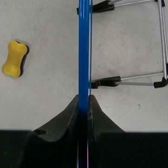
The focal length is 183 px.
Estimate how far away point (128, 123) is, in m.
0.397
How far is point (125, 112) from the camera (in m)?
0.394
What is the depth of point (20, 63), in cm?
37.2
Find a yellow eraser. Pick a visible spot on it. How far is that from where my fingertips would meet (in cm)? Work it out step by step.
Where the fingertips would meet: pixel (85, 98), depth: about 14.9 cm
Yellow eraser: pixel (15, 59), depth: about 36.9 cm
Ahead = object depth - fingertip depth = 36.9 - 14.9 = 22.0 cm
Right of the fingertips: about -15.2 cm
Down from the fingertips: about -5.5 cm
Total distance = sqrt(ahead^2 + right^2 + down^2) = sqrt(22.0^2 + (-15.2)^2 + (-5.5)^2) = 27.3 cm
